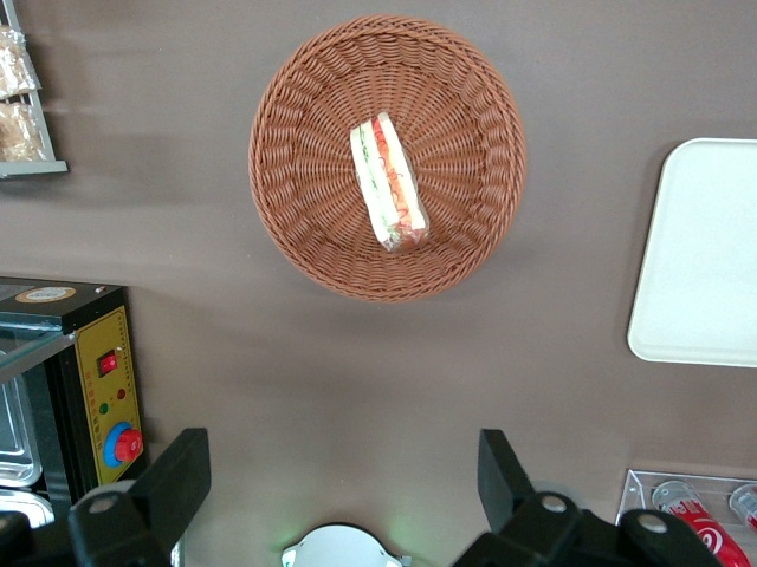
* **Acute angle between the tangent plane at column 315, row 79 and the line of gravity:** 32 deg
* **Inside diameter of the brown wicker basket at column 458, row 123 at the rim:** 272 mm
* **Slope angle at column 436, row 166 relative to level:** 2 deg
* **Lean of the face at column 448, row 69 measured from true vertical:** 30 deg
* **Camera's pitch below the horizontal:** 72 deg
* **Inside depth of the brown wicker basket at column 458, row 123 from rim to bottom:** 43 mm
